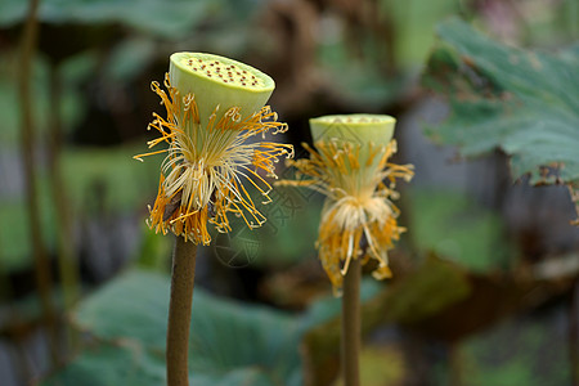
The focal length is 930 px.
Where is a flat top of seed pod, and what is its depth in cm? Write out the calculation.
Location: (224, 71)
Opposite edges: (171, 57), (274, 85)
Apparent size = √((274 - 171)² + (85 - 57)²) = 107 px
True size ≈ 4.0 cm
Depth = focal length · true size / apparent size = 930 · 4.0 / 107 = 34.8 cm
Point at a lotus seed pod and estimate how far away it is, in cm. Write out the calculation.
Location: (219, 84)
Opposite edges: (169, 70), (268, 98)
Apparent size = √((268 - 169)² + (98 - 70)²) = 103 px
True size ≈ 3.8 cm
Depth = focal length · true size / apparent size = 930 · 3.8 / 103 = 34.3 cm
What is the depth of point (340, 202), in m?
0.396
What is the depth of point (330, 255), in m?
0.402
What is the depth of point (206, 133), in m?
0.352
